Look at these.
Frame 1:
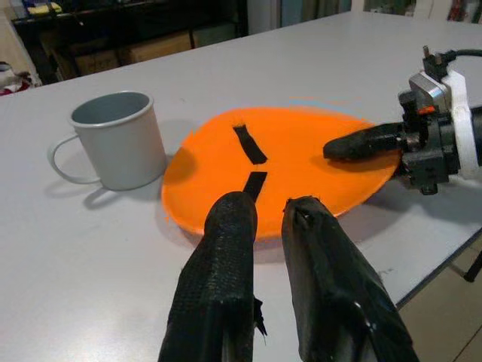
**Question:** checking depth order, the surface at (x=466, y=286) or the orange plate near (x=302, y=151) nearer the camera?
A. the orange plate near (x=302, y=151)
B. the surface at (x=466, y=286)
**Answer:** A

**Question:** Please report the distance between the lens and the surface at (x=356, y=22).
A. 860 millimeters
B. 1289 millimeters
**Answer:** A

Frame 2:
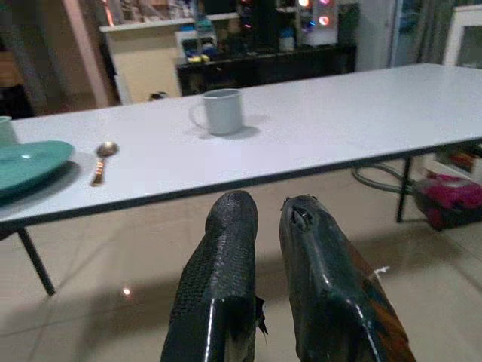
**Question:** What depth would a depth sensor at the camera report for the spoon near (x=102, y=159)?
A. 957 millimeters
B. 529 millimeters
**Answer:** B

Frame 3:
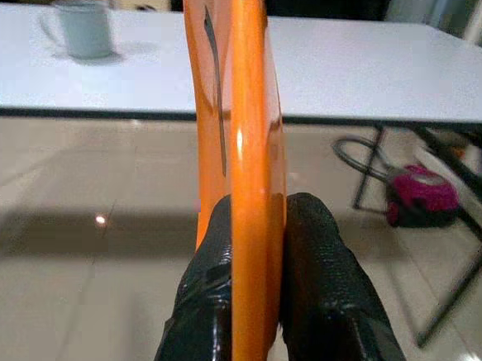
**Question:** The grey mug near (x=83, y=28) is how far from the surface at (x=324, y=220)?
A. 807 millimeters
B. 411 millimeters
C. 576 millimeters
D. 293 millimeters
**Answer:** C

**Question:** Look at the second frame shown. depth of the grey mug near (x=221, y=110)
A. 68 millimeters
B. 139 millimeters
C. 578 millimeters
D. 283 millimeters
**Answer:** C

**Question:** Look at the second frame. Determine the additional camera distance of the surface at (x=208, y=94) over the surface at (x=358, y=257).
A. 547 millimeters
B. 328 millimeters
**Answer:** A

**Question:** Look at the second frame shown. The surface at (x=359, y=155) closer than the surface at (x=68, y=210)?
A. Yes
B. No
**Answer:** B

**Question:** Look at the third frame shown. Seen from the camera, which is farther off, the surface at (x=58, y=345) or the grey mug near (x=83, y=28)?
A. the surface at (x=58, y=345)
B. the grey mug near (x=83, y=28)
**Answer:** A

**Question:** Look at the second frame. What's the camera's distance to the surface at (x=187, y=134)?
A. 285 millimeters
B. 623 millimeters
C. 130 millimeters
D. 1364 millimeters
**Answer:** B

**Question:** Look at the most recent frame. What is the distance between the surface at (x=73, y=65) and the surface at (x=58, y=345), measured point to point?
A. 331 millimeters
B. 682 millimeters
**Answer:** B

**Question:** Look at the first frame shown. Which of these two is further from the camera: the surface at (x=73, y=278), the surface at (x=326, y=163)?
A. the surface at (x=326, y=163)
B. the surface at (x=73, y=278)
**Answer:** A

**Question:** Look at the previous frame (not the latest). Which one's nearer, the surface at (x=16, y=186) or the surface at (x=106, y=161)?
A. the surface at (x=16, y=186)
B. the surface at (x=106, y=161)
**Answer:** A

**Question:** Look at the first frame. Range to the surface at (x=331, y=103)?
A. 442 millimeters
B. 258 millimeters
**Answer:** A

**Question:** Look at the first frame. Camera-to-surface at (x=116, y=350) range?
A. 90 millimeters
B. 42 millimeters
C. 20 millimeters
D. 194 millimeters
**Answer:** D

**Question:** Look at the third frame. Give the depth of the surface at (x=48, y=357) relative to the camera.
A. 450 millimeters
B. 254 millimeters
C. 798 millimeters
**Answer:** C

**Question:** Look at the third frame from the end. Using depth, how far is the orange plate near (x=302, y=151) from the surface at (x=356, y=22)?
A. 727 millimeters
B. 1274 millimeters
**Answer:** A

